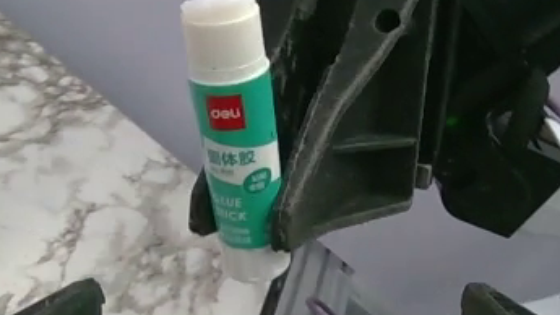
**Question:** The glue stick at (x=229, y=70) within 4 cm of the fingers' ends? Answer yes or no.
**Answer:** No

